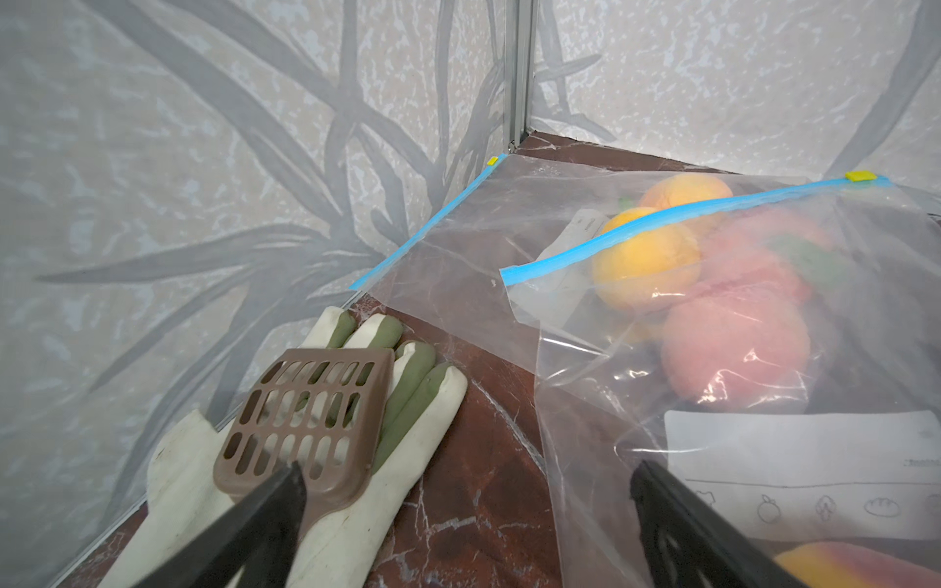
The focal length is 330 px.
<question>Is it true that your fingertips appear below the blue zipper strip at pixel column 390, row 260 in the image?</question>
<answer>Yes.</answer>
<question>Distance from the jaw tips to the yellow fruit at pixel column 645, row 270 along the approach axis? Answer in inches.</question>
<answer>Approximately 5.7 inches.</answer>
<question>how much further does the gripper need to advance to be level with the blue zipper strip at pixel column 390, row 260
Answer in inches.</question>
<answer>Approximately 9.8 inches.</answer>
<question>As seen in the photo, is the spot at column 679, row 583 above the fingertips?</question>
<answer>No.</answer>
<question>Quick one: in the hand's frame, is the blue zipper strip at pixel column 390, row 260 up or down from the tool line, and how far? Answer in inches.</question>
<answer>Down 1.4 inches.</answer>
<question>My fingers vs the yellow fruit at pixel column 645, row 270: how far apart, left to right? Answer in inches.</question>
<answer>Right 4.8 inches.</answer>
